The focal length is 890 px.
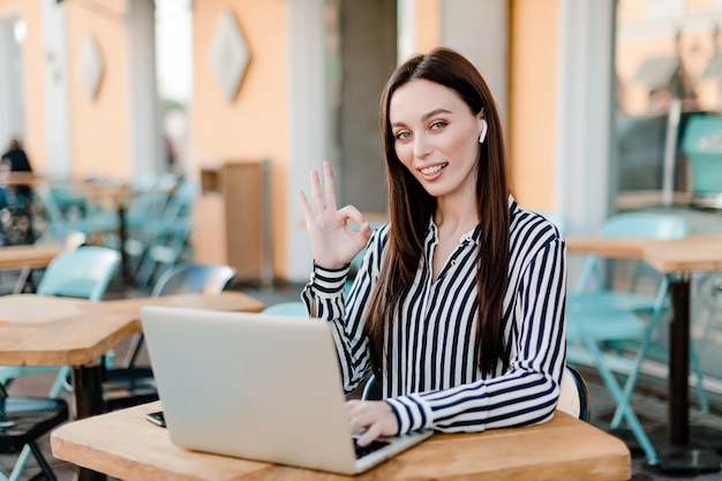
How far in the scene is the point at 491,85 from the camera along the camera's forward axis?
17.8 feet

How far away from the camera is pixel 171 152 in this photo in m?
11.5

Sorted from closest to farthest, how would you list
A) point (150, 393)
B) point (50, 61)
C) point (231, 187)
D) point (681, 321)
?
1. point (150, 393)
2. point (681, 321)
3. point (231, 187)
4. point (50, 61)

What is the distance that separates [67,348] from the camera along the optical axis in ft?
7.80

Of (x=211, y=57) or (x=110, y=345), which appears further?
(x=211, y=57)

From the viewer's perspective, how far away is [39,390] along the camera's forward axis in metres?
4.89

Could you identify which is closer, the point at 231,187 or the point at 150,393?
the point at 150,393

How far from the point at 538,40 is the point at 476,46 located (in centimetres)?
37

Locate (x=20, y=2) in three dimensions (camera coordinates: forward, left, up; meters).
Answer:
(14.06, 5.37, 3.74)

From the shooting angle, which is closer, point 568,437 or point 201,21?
point 568,437

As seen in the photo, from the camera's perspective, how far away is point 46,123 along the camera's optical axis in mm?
13680

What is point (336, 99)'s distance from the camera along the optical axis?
827 centimetres

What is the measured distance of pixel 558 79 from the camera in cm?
521

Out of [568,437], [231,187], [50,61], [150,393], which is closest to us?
[568,437]

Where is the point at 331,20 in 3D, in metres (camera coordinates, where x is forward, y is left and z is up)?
(8.13, 0.27, 2.01)

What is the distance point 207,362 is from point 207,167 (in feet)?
24.1

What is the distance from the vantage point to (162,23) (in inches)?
429

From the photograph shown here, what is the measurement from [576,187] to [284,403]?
13.7ft

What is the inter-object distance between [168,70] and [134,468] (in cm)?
1005

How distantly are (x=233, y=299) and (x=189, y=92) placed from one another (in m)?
7.69

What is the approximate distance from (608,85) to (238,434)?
422 cm

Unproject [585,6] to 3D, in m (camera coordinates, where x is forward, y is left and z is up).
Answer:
(5.02, -1.26, 1.32)

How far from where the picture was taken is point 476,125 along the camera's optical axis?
1.78 meters
